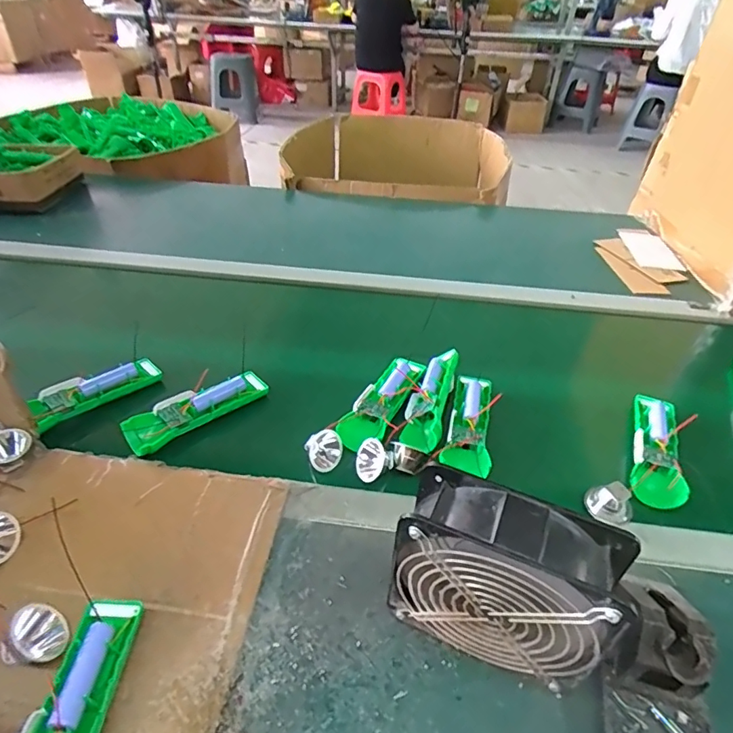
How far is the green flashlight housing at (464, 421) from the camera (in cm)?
57.7
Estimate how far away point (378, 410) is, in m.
0.591
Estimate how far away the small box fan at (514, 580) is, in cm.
36.7
